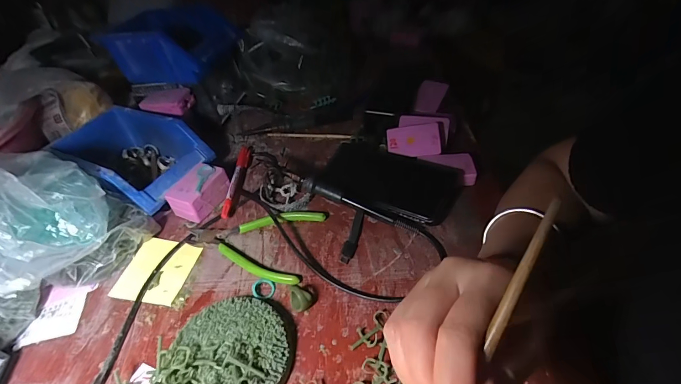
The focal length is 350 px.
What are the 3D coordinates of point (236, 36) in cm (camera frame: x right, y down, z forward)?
(-17.1, -25.6, 57.1)

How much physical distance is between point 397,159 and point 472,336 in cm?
32.5

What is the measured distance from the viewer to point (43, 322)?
0.35m

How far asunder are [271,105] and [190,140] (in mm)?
194

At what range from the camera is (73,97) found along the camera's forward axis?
0.51 meters

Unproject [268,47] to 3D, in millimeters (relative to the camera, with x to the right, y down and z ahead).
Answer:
(-117, -235, 562)

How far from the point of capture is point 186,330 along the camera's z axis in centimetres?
31.1

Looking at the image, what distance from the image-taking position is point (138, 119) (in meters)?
0.50

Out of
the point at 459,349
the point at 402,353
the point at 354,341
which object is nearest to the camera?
the point at 459,349

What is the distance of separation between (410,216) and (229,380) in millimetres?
241

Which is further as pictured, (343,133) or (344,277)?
(343,133)

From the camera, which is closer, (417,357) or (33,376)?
(417,357)

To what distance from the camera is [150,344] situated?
327 mm

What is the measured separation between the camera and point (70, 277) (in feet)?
1.18

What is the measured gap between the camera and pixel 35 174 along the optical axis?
0.35m

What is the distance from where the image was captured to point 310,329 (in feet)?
1.06

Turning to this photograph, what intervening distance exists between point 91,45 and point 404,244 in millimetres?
582

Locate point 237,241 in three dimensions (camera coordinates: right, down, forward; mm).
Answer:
(-122, 58, 410)

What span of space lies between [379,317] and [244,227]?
19.0cm

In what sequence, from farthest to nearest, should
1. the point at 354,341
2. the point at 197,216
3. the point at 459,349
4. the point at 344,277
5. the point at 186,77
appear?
the point at 186,77, the point at 197,216, the point at 344,277, the point at 354,341, the point at 459,349

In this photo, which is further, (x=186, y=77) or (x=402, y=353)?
(x=186, y=77)

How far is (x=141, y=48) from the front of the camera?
0.50 meters

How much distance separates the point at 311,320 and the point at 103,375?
0.610 ft
